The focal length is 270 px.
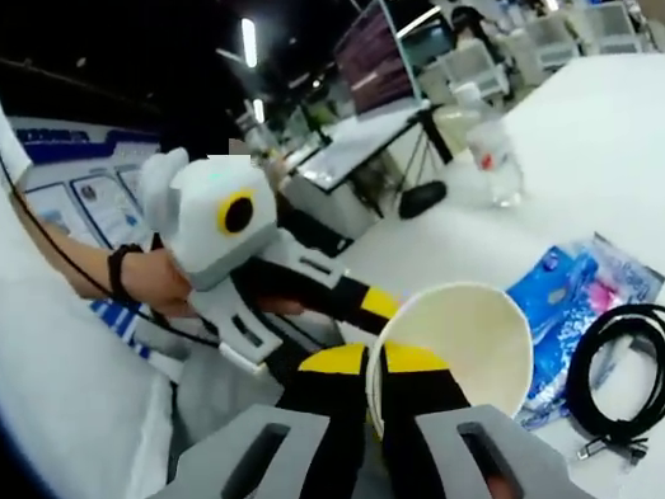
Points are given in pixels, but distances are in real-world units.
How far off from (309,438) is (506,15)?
402.7cm

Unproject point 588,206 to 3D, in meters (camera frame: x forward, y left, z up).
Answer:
(0.208, -0.300, 0.043)

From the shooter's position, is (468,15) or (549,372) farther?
(468,15)

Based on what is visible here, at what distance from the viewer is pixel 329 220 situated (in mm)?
1796

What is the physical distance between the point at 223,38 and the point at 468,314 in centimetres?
402.8

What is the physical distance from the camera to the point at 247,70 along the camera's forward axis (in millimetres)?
1420

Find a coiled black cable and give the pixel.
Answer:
[632, 370]

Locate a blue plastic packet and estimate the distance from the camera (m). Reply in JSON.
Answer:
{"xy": [570, 306], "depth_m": 0.144}

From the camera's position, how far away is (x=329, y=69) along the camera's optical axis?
3634mm

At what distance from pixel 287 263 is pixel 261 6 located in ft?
12.555

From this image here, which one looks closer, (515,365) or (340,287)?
(515,365)

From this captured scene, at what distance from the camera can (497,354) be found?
0.321 ft

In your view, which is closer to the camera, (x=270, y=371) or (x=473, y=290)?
(x=473, y=290)

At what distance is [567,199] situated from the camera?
240 millimetres

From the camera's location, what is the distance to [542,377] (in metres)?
0.137

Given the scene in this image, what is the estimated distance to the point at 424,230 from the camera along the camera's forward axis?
41.2 centimetres

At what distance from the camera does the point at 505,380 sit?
0.092 m

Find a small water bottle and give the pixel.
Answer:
[490, 160]

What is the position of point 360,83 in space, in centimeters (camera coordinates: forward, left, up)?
(59.1, -6.2, 42.3)

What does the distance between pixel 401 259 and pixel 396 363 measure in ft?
1.050
